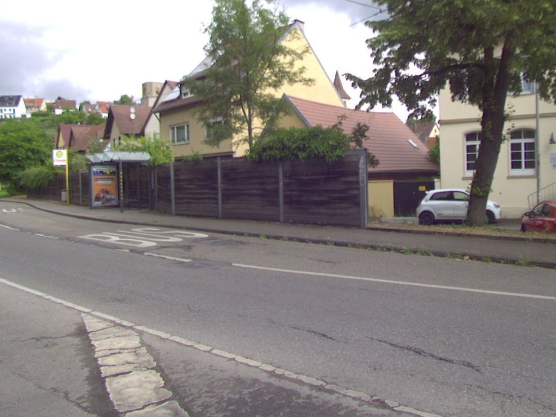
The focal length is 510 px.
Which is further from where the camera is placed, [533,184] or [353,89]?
[533,184]

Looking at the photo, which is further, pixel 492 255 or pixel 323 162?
pixel 323 162

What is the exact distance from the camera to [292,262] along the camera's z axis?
961 centimetres

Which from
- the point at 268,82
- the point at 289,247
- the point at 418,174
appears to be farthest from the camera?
the point at 418,174

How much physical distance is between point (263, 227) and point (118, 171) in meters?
14.7

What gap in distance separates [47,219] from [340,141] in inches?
613

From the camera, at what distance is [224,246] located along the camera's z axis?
478 inches

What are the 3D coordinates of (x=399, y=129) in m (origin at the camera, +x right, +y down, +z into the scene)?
(9.10, -5.74, 37.59)

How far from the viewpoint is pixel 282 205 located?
15.4 m

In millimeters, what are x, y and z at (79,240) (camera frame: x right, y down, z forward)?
(-5641, 875, 14440)

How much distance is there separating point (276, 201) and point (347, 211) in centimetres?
272

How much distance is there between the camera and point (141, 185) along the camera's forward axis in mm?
25212

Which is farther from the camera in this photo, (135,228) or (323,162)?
(135,228)

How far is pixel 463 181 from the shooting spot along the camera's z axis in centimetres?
2449

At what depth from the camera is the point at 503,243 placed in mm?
10361

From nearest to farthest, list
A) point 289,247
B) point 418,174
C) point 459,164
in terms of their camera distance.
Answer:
point 289,247 < point 459,164 < point 418,174

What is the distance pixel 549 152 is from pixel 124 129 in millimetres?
44380

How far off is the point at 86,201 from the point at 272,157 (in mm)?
17780

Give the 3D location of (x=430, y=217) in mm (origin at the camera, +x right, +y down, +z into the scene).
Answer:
(6842, 364, 22844)

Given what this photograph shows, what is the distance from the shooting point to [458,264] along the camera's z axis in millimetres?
8738

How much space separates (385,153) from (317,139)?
18719 mm

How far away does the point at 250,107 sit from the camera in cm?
1700

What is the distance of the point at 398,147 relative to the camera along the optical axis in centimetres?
3432
